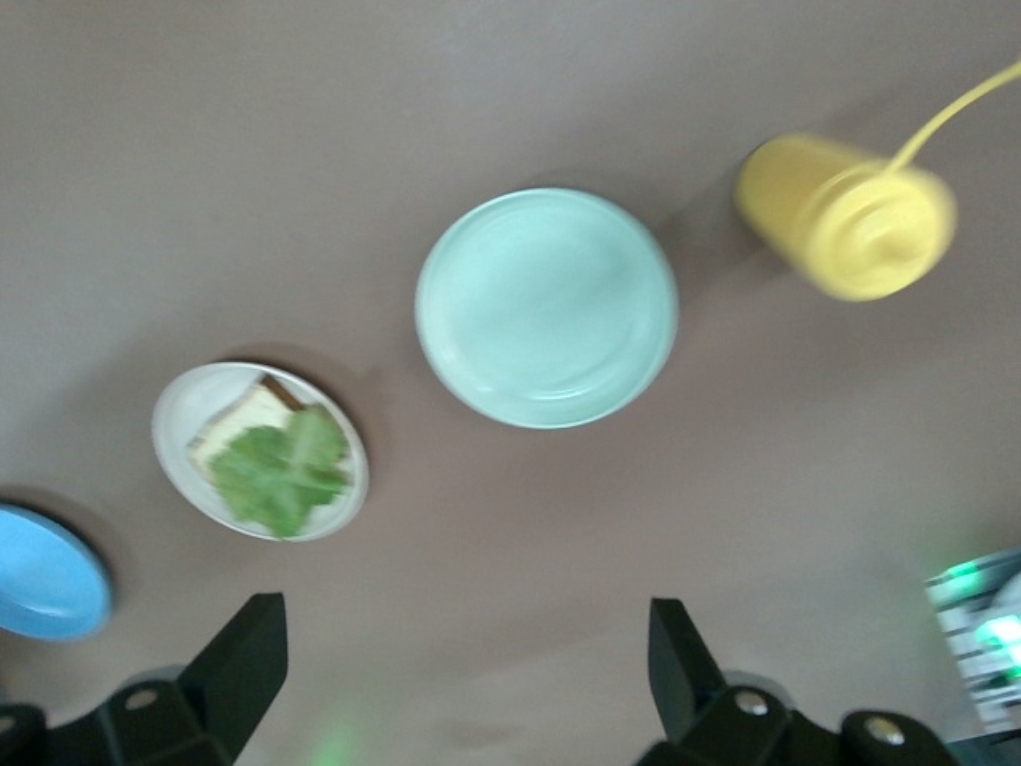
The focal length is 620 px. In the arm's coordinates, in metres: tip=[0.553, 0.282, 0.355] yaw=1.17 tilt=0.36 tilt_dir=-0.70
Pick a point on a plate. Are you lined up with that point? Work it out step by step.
Plate: pixel (547, 294)
Spot straight below the gripper: (544, 258)
Error right in the picture ≈ 0.003 m
Error up in the picture ≈ -0.029 m
Picture right, in the arm's axes = (cos(yaw), sin(yaw)) = (cos(1.17), sin(1.17)) = (0.390, 0.921)
Picture up, in the arm's axes = (-sin(yaw), cos(yaw)) = (-0.921, 0.390)
Move = error right × picture right + error up × picture up = 0.003 × (0.390, 0.921) + (-0.029) × (-0.921, 0.390) = (0.028, -0.009) m
Goal = tip + move = (0.553, 0.282) + (0.028, -0.009) = (0.581, 0.273) m
Distance to move = √(0.028² + (-0.009)²) = 0.029 m
Lined up (within 0.02 m)? 0.029 ≥ 0.02, so no
